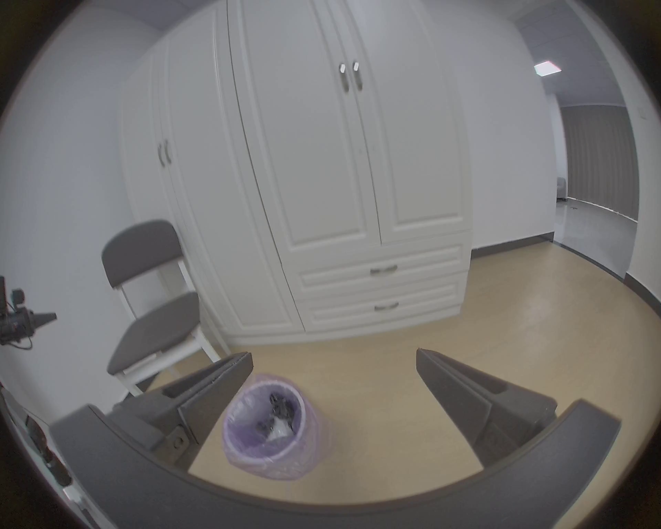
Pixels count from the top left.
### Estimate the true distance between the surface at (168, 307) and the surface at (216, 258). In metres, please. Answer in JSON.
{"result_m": 0.30}

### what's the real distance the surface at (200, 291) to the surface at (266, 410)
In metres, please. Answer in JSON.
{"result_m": 0.67}

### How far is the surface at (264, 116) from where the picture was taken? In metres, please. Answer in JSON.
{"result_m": 0.48}

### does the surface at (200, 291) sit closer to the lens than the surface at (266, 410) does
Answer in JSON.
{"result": false}

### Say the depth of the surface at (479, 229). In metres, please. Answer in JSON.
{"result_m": 1.11}

